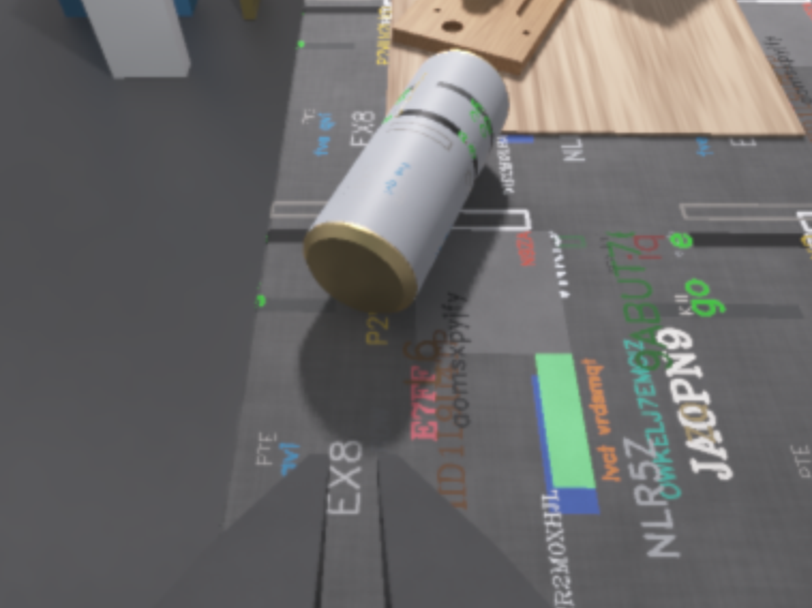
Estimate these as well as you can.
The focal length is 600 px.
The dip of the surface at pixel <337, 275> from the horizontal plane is 90°.
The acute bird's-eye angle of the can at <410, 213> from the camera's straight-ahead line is 20°.
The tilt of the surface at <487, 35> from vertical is 90°.
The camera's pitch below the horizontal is 53°.
